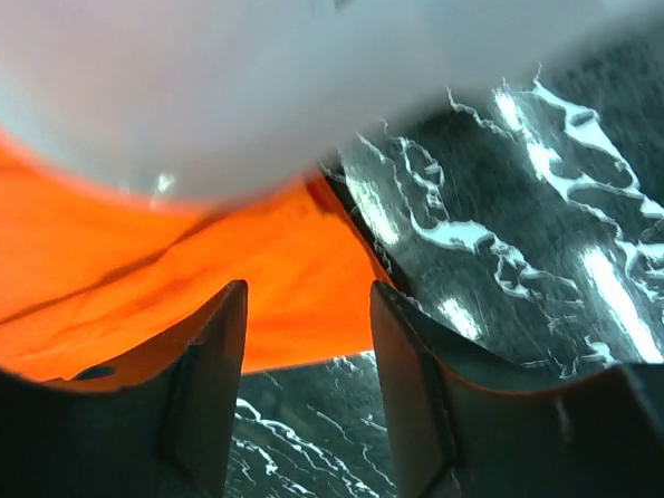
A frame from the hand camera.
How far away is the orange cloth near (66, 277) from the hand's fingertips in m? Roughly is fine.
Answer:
0.20
